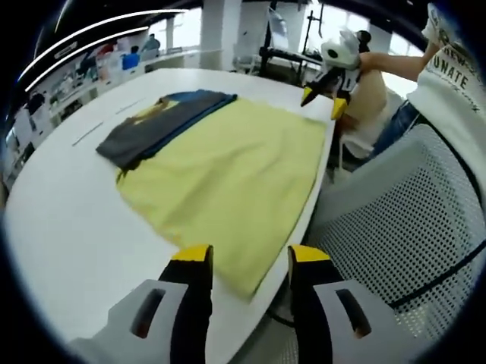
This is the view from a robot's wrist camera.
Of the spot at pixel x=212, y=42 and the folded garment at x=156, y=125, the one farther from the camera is the spot at pixel x=212, y=42.
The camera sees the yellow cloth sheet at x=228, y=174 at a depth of 209 mm.
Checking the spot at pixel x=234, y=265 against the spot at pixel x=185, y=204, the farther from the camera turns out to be the spot at pixel x=185, y=204.
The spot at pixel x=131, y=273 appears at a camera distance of 109 mm.
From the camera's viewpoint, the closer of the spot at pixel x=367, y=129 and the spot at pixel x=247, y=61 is the spot at pixel x=367, y=129.
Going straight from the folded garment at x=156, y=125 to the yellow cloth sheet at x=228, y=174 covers 204 mm.
